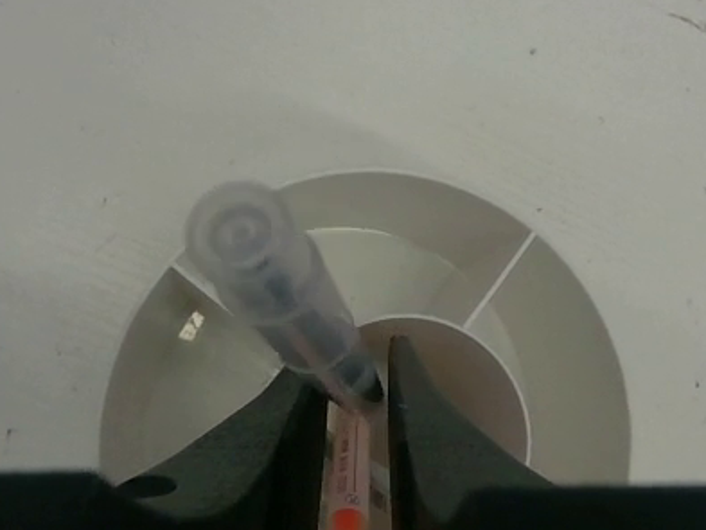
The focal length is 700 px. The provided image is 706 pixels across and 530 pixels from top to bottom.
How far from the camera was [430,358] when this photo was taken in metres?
0.175

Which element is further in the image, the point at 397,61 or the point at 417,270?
the point at 397,61

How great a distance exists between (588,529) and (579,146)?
305 mm

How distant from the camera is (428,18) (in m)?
0.314

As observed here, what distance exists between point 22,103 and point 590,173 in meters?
0.240

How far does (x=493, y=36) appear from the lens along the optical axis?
0.317 m

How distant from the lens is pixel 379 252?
27.8 cm

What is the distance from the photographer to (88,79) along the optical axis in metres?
0.285

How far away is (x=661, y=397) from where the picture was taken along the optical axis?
30.1 cm

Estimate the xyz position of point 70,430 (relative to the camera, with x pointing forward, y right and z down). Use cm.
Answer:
(26.2, -10.4, 6.1)

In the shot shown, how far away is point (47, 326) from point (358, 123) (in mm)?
147

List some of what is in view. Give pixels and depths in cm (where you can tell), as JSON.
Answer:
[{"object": "round white dish", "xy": [586, 392], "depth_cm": 20.5}, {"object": "orange pen", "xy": [275, 284]}]

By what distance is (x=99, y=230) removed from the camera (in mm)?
276

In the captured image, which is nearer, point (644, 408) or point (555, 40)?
point (644, 408)

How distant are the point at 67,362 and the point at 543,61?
9.44 inches

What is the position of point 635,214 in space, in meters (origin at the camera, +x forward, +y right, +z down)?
(0.314, 0.129, -0.023)

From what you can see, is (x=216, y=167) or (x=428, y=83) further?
(x=428, y=83)

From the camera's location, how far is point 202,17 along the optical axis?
11.68 inches
